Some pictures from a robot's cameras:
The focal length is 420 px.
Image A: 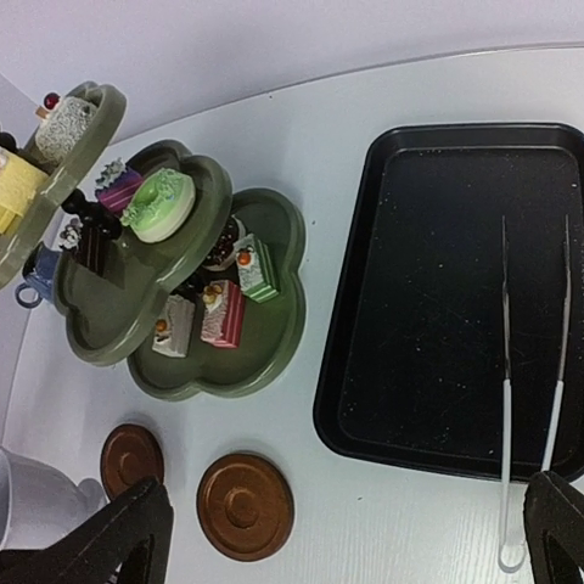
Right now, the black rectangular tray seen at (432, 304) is 11.7 in from the gripper tips.
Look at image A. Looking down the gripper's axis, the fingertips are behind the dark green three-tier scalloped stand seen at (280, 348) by 10.8 in.
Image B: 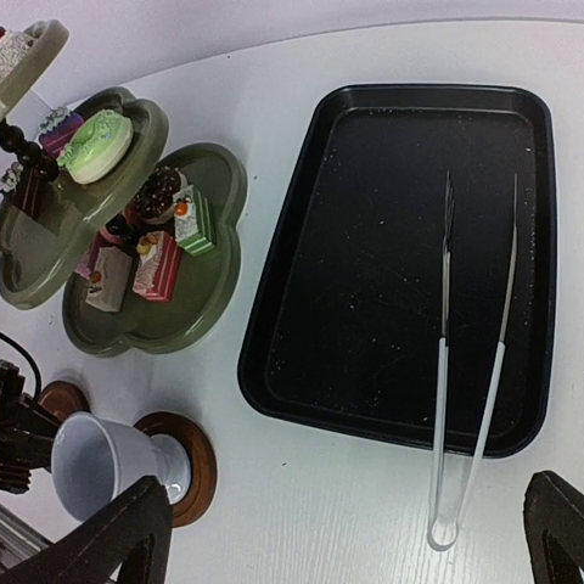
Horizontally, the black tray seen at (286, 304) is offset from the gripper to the left.
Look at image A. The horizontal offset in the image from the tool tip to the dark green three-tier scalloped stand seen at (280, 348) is 2.5 in to the left.
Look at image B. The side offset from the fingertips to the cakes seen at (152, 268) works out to 7.5 in to the left.
